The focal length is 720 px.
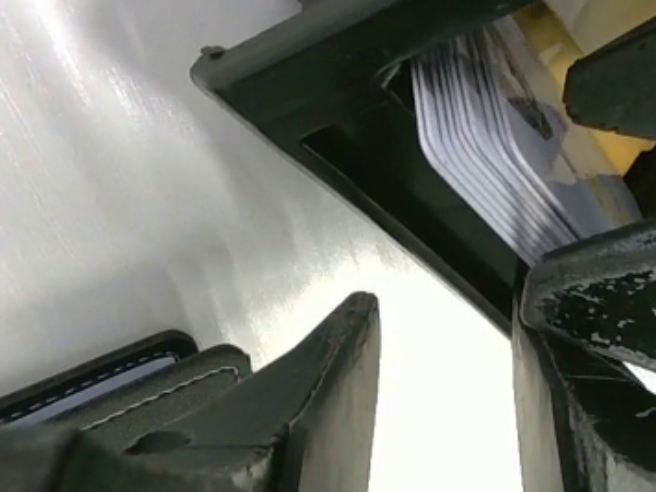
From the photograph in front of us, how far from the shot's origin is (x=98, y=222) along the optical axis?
0.134m

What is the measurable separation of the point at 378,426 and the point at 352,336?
79 mm

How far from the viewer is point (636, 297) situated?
92 mm

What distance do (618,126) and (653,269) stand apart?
0.166ft

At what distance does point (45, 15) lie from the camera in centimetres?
11.7

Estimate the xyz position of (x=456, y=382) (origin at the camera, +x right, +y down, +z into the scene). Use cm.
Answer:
(3.5, 3.7, 19.4)

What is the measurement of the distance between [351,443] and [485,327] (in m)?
0.099

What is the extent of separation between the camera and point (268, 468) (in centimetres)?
6.3

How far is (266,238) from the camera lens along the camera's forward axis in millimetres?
150

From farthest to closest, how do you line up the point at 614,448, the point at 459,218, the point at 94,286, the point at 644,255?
the point at 94,286 > the point at 459,218 > the point at 644,255 > the point at 614,448

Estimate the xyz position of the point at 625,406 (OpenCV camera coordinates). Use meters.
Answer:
(0.036, 0.019, 0.083)

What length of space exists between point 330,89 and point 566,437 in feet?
0.171

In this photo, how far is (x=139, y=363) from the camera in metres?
0.143

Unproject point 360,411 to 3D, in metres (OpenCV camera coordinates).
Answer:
(0.005, 0.025, 0.109)

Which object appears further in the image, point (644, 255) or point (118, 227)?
point (118, 227)

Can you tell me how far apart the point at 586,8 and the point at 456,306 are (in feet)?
0.261

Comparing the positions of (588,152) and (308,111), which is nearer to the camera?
(308,111)

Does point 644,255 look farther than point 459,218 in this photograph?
No

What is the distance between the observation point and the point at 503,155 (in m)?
0.101

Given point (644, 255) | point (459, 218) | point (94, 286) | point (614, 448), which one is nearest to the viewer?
point (614, 448)

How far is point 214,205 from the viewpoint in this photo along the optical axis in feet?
0.467

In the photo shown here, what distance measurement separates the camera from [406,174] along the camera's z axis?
11.1 cm

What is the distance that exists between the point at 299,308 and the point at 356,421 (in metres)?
0.059
